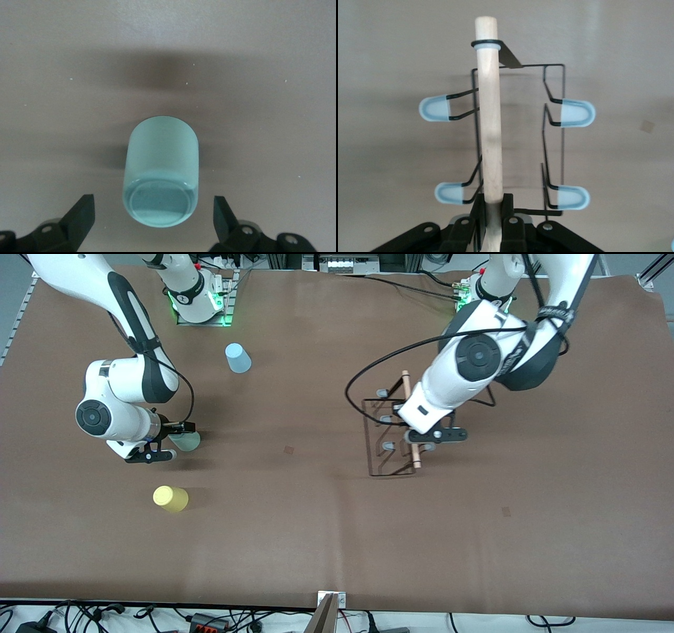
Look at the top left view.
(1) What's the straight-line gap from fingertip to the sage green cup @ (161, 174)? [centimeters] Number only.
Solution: 3.5
